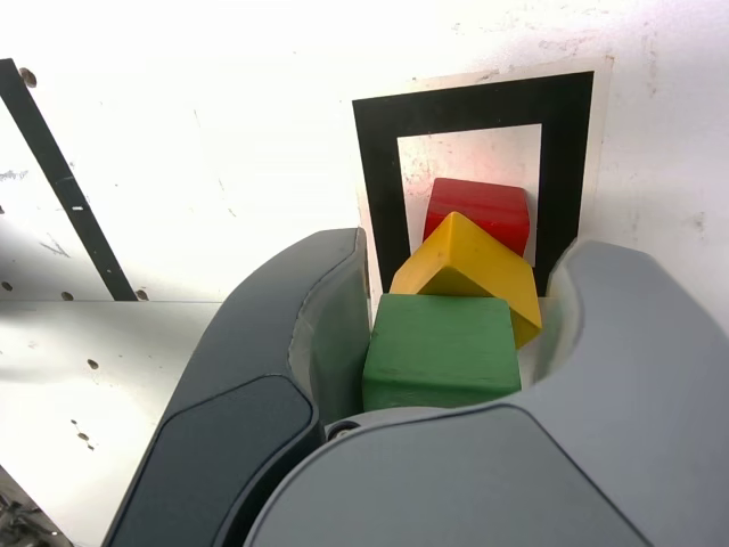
Point to a lowest cube, then give the depth in inches. Answer: 481,212, 7.0 inches
Of pixel 238,42 and pixel 710,78, which one is farther from the camera? Answer: pixel 238,42
Which is closer to the camera if you compare pixel 149,166 and pixel 689,119? Answer: pixel 689,119
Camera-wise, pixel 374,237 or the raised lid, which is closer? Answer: Raised lid not visible.
